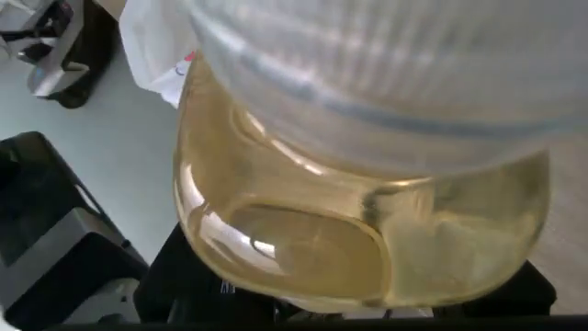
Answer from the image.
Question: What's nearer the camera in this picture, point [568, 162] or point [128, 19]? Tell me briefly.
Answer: Point [568, 162].

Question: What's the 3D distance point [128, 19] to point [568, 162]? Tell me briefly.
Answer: ~46.5 centimetres

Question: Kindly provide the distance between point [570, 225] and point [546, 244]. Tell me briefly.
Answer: Estimated: 2.2 centimetres.

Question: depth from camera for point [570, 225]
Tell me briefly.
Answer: Close to 23.6 centimetres.

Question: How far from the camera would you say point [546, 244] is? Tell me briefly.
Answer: Depth: 23.9 centimetres.

